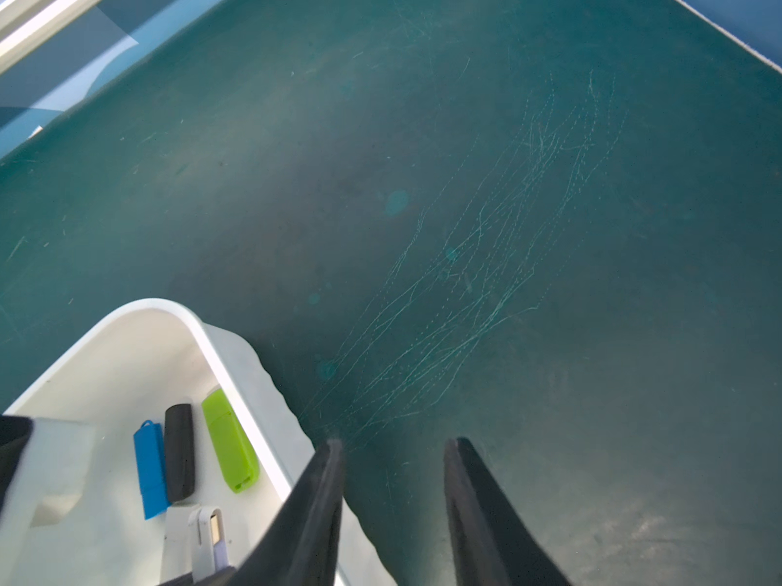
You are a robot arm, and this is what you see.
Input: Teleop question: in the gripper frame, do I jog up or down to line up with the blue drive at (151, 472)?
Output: Down.
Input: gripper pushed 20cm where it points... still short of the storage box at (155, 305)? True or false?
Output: False.
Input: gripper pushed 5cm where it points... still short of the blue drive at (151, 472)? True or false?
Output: True.
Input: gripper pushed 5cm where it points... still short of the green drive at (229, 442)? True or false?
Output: True.
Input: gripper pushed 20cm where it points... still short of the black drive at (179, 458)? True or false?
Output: False.
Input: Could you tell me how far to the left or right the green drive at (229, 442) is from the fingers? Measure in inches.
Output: Left by 4.0in.
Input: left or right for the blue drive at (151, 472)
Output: Left.
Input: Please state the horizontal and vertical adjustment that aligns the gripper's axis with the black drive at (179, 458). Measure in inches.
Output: Left by 5.4in and down by 4.2in.
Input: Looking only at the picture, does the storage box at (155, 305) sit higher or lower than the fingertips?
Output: Higher.
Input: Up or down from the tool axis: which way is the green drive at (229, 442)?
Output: Down.
